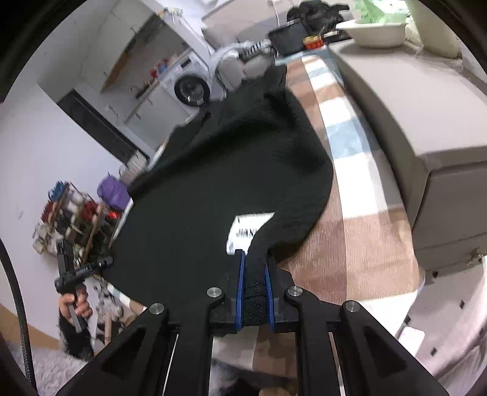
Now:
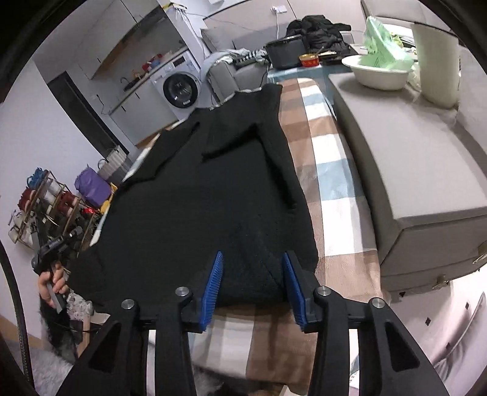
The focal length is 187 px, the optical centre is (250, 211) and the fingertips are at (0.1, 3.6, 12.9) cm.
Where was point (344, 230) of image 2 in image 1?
[362, 186]
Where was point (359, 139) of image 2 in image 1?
[367, 94]
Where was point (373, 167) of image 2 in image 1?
[386, 117]
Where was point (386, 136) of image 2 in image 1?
[392, 84]
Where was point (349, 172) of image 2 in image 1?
[361, 128]
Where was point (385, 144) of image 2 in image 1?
[393, 90]
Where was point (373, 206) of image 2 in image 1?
[393, 158]
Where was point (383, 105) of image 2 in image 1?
[387, 60]
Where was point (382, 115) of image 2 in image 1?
[386, 68]
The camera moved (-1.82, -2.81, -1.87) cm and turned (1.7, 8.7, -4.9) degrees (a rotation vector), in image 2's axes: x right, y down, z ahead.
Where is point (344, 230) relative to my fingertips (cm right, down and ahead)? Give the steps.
In image 1: (362, 186)
Lens distortion: too large to triangulate
Depth by eye: about 16.8 cm
Right of the camera: about 9.3 cm
Down from the camera: about 1.9 cm
Offset = (right, down, depth) - fingertips = (9.3, 1.9, 16.8) - (0.1, 3.6, 12.9) = (9.2, -1.7, 3.9) cm
Would the fingertips close on that exact spot? no
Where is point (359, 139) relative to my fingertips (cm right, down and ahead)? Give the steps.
In image 1: (367, 94)
Lens distortion: too large to triangulate
Depth by eye: about 18.2 cm
Right of the camera: about 12.9 cm
Down from the camera: about -8.5 cm
Offset = (right, down, depth) - fingertips = (12.9, -8.5, 18.2) - (0.1, 3.6, 12.9) = (12.8, -12.1, 5.3) cm
Would the fingertips close on that exact spot? no
